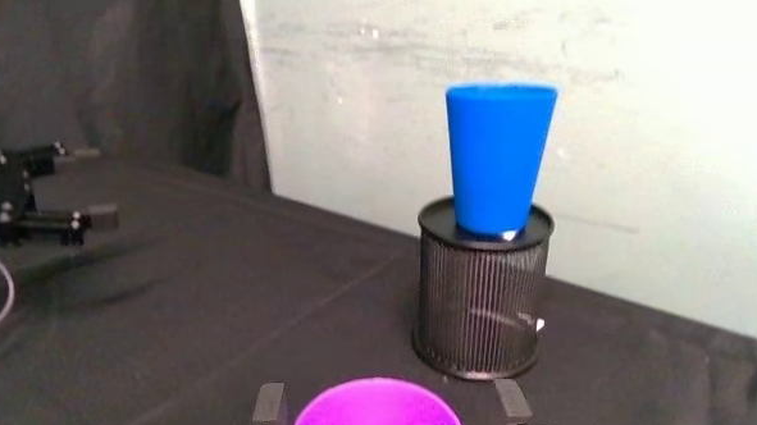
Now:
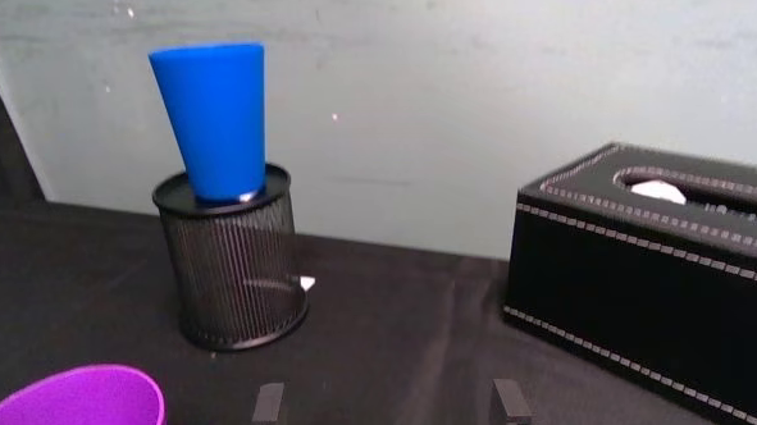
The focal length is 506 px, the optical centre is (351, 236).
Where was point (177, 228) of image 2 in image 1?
[433, 252]
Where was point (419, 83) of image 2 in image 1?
[671, 125]
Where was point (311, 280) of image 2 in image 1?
[542, 323]
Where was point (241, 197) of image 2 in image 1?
[503, 235]
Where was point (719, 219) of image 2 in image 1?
out of view
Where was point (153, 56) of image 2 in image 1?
[448, 93]
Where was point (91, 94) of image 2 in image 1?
[325, 104]
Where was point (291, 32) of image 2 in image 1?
[531, 61]
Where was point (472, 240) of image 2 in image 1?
[704, 304]
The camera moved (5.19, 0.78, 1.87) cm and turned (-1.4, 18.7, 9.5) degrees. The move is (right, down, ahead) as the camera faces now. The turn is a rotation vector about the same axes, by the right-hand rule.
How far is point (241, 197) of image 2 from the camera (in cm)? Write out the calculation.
In image 1: (503, 235)
Lens distortion: small
With the camera's turn undone = (503, 235) rotated by (1.4, -18.7, -9.5) degrees = (331, 212)
Shift in x = 331 - 241 = 90 px
Pixels from centre = 331 - 351 = -20 px
Depth = (focal length × move right - pixels from centre × move ahead) / shift = (506 × 5.19 - (-20) × 1.87) / 90 = (2626.14 - (-37.4)) / 90 = 2663.54 / 90 = 29.6 cm
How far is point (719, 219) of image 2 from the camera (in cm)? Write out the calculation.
In image 1: out of view, so can't triangulate
Estimated depth ≈ 24.4 cm
